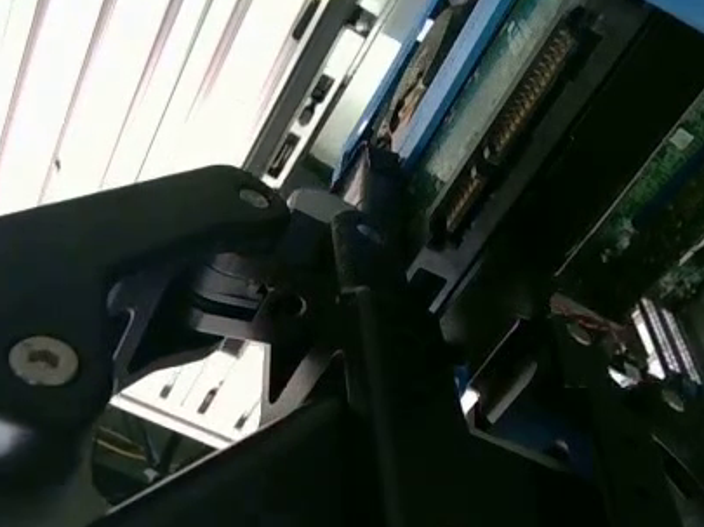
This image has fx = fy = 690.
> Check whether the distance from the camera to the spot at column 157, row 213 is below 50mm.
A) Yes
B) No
B
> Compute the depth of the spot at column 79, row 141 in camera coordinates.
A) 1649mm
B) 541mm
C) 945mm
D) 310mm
B
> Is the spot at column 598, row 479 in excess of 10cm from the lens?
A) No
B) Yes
A
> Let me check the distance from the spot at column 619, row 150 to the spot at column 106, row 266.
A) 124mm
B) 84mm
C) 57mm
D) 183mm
B
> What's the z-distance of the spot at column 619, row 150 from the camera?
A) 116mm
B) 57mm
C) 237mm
A
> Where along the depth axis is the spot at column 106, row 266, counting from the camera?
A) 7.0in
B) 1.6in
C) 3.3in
C
